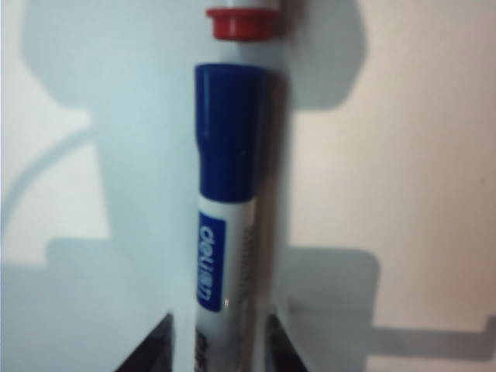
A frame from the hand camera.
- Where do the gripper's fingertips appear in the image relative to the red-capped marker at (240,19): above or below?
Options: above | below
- below
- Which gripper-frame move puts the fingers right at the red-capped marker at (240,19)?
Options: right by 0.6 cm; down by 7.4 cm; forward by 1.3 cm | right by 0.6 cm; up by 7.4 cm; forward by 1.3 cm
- right by 0.6 cm; up by 7.4 cm; forward by 1.3 cm
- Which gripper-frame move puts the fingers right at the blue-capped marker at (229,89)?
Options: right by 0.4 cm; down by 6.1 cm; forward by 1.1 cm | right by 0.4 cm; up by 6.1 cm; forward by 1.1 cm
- right by 0.4 cm; up by 6.1 cm; forward by 1.1 cm
